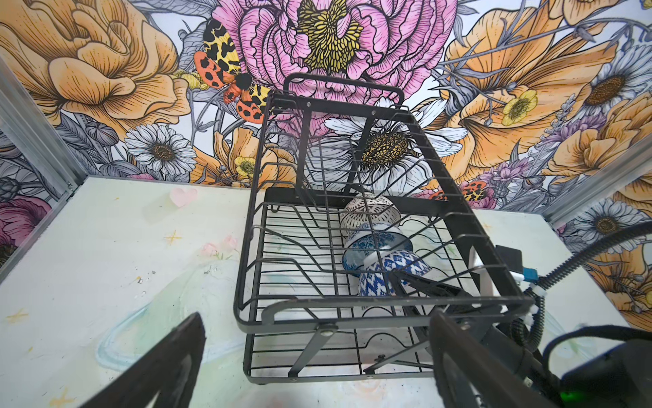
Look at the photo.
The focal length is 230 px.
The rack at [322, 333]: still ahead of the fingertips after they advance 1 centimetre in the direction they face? Yep
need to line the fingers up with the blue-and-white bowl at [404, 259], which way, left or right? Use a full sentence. To grasp the blue-and-white bowl at [404, 259], the jaws have to slide right.
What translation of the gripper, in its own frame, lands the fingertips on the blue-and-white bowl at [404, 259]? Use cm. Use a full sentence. Shift 13.3 centimetres to the right, 14.6 centimetres down and 20.5 centimetres forward.
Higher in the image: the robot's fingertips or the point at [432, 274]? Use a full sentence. In the image, the point at [432, 274] appears higher than the robot's fingertips.
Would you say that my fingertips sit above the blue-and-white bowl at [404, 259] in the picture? Nope.
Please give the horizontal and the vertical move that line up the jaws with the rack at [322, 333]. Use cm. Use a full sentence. Lining the jaws up with the rack at [322, 333] requires a translation of 0.4 centimetres to the right and 4.8 centimetres down.
